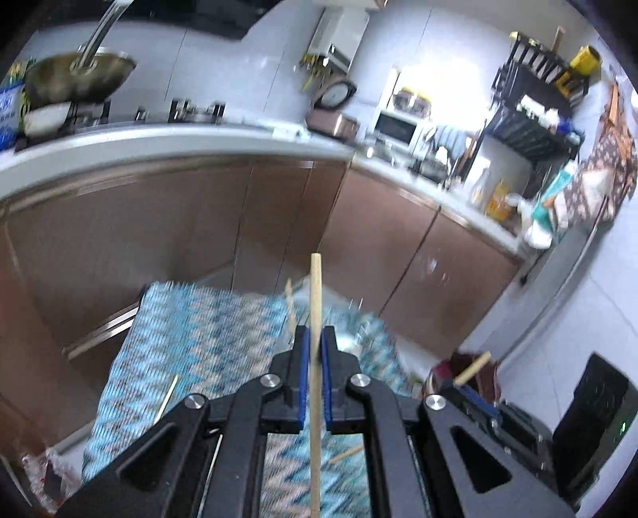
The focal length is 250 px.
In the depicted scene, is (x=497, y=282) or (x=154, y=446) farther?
(x=497, y=282)

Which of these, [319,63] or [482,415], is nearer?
[482,415]

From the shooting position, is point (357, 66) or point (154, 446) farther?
point (357, 66)

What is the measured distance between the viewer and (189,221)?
1.598 ft

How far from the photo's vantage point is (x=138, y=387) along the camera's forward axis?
29.0 cm

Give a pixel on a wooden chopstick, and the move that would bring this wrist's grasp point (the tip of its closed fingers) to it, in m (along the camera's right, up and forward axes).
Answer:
(315,303), offset (0.000, 0.017, -0.007)

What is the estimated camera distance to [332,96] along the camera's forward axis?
126.1 centimetres

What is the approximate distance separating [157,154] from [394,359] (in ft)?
2.123

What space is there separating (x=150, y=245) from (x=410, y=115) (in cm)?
152.8

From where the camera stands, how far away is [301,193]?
2.743ft

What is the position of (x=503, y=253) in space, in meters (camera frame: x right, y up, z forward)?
(0.785, 0.061, 0.803)

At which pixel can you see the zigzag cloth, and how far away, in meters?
[207,339], 0.424 meters

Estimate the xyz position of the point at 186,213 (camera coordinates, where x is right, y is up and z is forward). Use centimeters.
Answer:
(-27.8, 11.8, 46.8)

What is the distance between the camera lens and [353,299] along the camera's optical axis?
49.88 inches

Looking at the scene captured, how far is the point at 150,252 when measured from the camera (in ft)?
1.406

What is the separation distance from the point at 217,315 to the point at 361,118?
1.516m

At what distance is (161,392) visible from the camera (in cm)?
30.3

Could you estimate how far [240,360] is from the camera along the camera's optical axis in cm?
41.5

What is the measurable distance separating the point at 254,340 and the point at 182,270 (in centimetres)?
26.3
